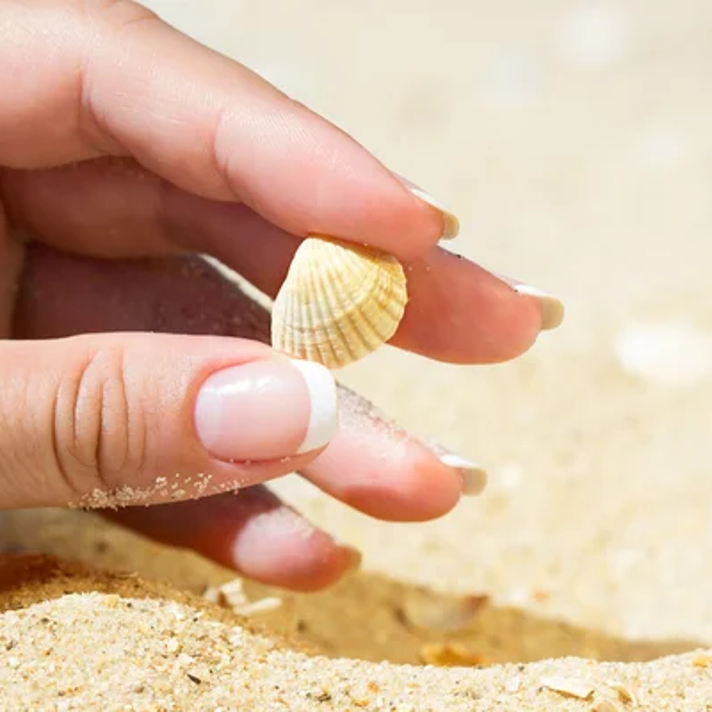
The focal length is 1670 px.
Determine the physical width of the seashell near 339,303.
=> around 2.0cm
